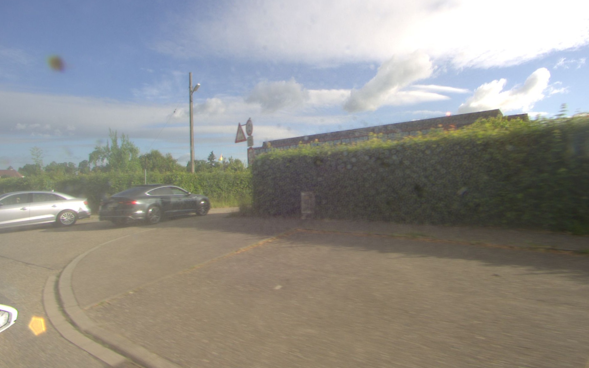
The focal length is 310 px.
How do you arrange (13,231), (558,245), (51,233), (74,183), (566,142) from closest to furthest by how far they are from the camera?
(558,245) → (566,142) → (51,233) → (13,231) → (74,183)

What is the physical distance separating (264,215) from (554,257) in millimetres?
7842

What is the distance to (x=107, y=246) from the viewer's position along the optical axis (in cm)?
700

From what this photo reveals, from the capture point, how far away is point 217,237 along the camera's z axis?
291 inches

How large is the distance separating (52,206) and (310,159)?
9698mm

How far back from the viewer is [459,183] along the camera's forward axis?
7.55m

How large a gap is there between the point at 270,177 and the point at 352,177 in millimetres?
2942

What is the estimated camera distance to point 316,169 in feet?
32.7

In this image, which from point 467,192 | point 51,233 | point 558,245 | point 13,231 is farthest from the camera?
point 13,231

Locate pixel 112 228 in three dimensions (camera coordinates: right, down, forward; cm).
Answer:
(-593, 141, 1005)

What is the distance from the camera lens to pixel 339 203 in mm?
9379

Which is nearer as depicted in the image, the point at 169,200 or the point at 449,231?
the point at 449,231

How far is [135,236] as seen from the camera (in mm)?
8109

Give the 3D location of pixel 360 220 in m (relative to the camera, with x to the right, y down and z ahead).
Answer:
(1.89, 1.01, 8.87)

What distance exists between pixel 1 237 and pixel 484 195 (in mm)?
13422

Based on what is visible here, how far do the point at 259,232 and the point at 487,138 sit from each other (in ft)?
19.2

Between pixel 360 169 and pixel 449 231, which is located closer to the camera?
pixel 449 231

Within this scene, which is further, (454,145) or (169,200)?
(169,200)

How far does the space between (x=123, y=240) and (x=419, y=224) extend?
748cm

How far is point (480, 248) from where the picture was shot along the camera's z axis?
5713 millimetres

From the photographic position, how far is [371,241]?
21.6 ft

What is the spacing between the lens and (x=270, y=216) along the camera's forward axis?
10752mm

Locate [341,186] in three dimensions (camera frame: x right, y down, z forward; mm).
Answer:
(1444, 71, 9669)
